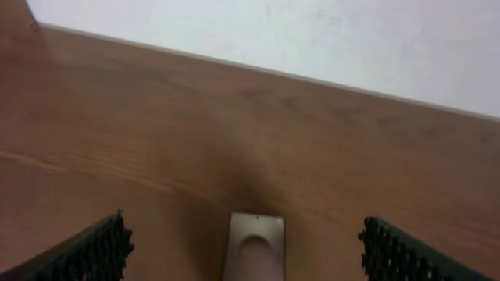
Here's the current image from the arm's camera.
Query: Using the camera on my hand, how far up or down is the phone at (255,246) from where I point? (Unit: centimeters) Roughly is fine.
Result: Down 20 centimetres.
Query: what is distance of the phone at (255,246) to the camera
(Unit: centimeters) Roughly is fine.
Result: Roughly 33 centimetres.
